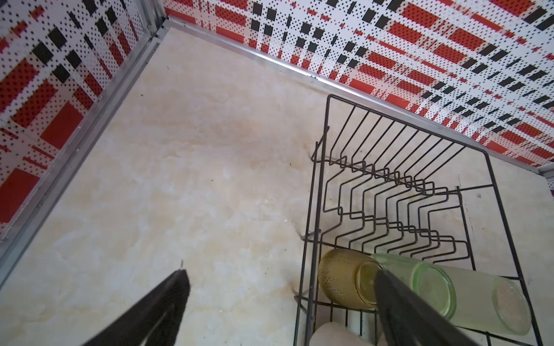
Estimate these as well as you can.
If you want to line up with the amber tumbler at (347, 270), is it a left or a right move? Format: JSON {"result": "right"}
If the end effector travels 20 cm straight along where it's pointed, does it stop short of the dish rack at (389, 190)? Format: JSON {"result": true}
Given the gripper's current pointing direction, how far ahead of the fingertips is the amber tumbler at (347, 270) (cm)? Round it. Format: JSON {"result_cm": 10}
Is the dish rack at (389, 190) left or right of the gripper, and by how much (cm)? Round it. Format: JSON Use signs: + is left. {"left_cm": -24}
